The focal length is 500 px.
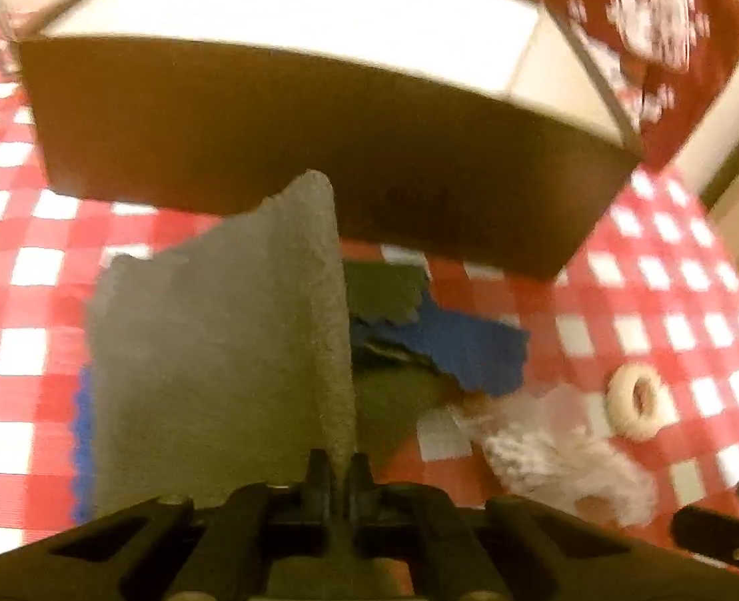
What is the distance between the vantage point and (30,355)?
0.717ft

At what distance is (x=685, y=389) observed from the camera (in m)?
0.30

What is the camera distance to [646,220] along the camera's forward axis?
1.321 feet

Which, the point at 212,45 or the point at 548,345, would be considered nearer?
the point at 212,45

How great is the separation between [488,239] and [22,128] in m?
0.36

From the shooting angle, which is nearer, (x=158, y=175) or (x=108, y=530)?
(x=108, y=530)

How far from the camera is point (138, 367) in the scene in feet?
0.69

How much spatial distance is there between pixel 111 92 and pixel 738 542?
0.35 meters

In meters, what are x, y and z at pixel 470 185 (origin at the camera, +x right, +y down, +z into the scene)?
(0.055, -0.063, 0.263)

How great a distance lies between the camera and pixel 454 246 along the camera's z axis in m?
0.30

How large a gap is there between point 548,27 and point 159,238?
1.173ft

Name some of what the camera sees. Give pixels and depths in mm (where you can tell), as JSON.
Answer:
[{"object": "grey-green felt sheet", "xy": [220, 345]}, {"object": "brown box", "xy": [327, 118], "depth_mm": 235}]

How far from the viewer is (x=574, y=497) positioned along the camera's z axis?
0.22 metres

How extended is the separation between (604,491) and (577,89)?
0.869ft

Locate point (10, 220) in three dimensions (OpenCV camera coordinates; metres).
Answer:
(-0.231, -0.058, 0.261)

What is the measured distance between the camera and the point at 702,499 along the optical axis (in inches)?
9.86

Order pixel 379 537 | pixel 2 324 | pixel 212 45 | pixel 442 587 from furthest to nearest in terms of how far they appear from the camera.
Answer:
pixel 2 324 → pixel 212 45 → pixel 379 537 → pixel 442 587

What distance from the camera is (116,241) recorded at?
271mm
